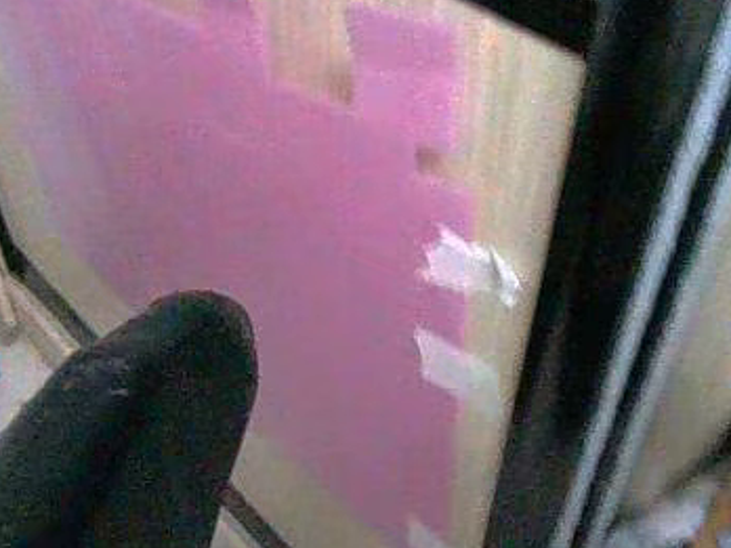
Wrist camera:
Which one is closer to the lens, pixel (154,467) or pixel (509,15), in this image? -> For pixel (154,467) versus pixel (509,15), closer to the camera is pixel (154,467).
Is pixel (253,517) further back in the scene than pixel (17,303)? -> nope
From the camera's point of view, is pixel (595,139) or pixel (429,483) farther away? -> Measured from the camera, the farther of pixel (429,483) and pixel (595,139) is pixel (429,483).
